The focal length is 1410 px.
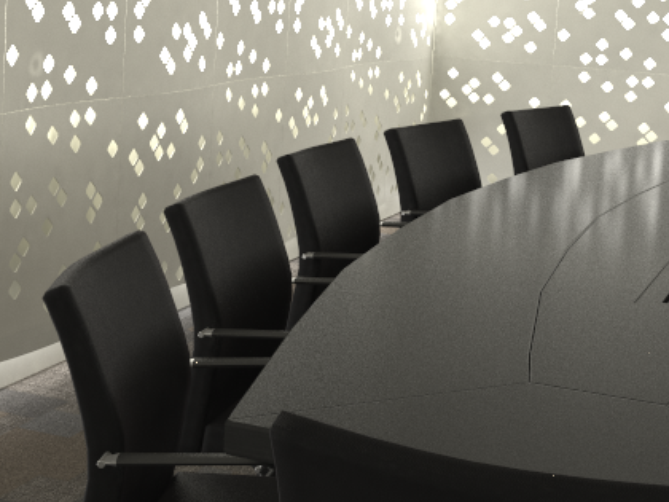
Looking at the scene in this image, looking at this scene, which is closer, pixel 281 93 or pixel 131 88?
pixel 131 88

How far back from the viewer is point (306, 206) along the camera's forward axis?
10.3 ft

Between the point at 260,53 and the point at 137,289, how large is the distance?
296 cm

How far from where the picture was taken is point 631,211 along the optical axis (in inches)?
129

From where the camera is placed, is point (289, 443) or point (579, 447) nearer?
point (289, 443)

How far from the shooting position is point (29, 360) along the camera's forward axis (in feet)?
13.0

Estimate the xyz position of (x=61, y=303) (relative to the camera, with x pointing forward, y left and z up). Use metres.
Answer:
(1.83, 0.35, -0.07)

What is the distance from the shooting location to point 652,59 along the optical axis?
6.45 metres

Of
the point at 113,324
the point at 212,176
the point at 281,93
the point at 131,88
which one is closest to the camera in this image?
the point at 113,324

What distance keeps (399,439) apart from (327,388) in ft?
0.64

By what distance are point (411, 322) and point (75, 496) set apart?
50.1 inches

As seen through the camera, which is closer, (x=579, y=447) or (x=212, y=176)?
(x=579, y=447)

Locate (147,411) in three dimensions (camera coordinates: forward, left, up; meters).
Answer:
(2.09, 0.27, -0.23)

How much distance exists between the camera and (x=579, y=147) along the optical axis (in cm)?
469

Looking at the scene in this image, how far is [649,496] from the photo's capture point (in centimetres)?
126

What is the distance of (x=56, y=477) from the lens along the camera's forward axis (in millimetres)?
3246

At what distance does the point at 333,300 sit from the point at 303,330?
0.20 m

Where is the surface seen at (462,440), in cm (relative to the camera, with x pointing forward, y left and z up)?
(165, -15, -22)

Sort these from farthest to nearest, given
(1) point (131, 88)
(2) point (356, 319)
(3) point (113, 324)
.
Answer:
1. (1) point (131, 88)
2. (2) point (356, 319)
3. (3) point (113, 324)

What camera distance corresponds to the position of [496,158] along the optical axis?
22.3 ft

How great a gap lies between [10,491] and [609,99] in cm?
414

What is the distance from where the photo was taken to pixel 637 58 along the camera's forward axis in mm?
6481

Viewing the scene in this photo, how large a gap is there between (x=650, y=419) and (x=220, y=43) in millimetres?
3252
